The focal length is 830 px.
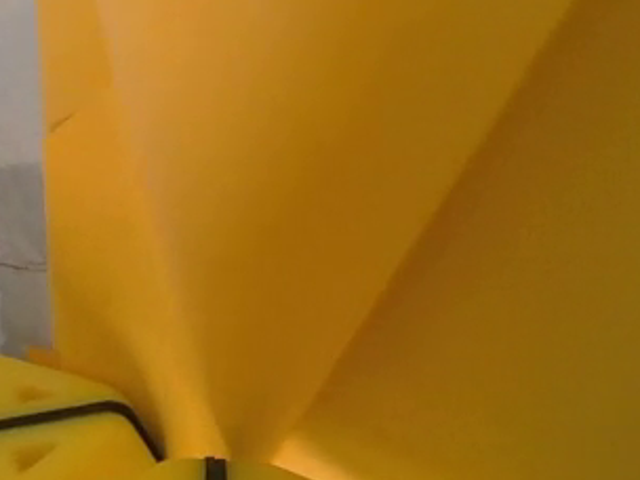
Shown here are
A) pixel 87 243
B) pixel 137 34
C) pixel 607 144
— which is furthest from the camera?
pixel 87 243

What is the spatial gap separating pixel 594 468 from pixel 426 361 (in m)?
0.017

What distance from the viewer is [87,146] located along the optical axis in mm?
98

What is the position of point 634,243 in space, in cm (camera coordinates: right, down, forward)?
(2.4, 0.0, 6.7)

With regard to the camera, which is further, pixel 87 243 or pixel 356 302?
pixel 87 243

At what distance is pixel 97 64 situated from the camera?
0.299 ft

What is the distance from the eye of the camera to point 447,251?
0.076 metres

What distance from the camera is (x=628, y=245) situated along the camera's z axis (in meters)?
0.068

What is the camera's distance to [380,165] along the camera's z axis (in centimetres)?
7.6

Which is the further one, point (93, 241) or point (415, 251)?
point (93, 241)

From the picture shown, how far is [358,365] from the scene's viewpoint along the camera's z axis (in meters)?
0.087

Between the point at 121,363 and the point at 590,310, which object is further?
the point at 121,363

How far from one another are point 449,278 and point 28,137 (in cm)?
6.0

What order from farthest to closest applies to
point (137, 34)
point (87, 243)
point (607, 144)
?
point (87, 243) > point (137, 34) > point (607, 144)

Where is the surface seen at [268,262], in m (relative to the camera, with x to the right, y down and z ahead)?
(-0.006, 0.002, 0.089)

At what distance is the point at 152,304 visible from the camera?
0.103 meters

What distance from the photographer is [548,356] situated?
0.248 feet

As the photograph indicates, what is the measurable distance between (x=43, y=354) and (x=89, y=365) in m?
0.012

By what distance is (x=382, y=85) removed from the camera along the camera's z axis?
0.238 ft

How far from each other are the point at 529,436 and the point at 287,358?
0.087ft

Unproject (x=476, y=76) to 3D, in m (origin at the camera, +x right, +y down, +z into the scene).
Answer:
(0.012, -0.013, 0.068)

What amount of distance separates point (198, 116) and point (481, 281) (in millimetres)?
33
